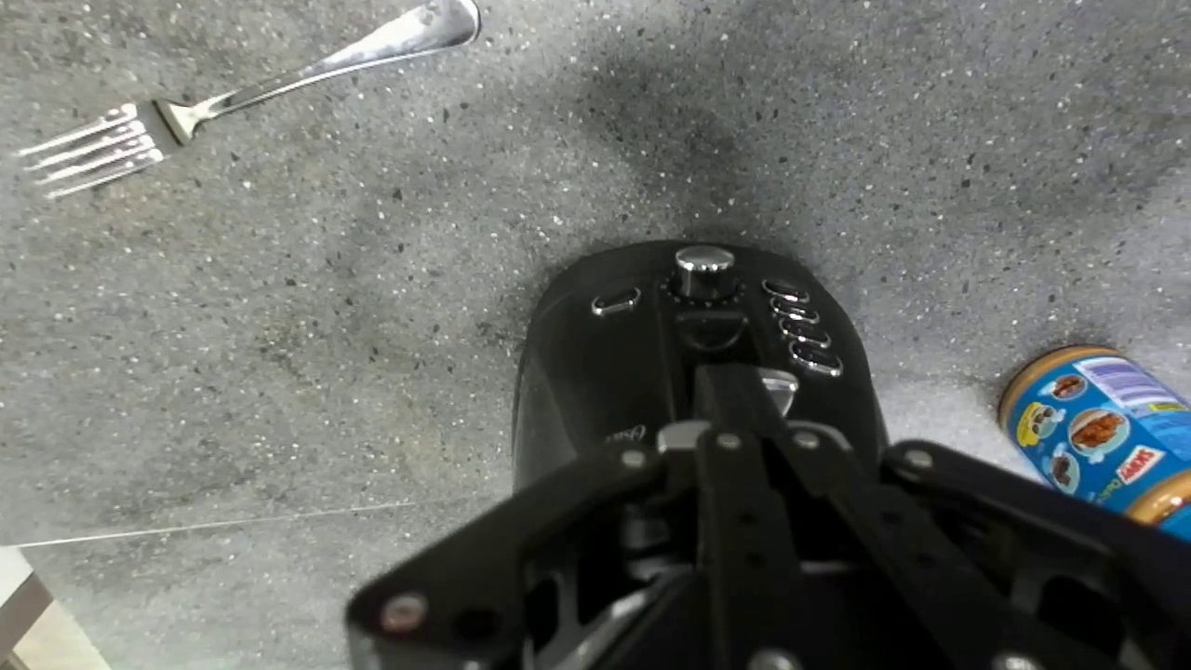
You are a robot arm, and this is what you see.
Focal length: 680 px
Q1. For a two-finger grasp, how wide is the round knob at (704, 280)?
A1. Side to side, the width of the round knob at (704, 280) is about 2.2 centimeters.

